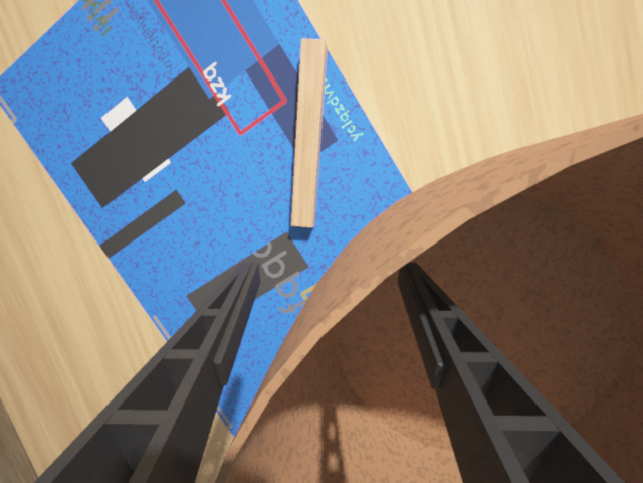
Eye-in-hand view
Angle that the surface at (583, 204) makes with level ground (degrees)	74
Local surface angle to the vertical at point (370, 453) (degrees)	12
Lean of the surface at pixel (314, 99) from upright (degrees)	90
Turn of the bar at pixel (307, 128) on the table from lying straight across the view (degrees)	86
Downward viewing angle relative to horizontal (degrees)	78
